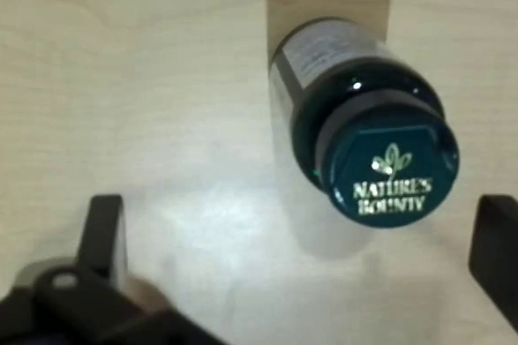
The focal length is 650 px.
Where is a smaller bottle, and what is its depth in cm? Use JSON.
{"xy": [375, 148], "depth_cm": 18.5}
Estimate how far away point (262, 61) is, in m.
0.286
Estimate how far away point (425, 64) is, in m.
0.285
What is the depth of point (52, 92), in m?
0.294
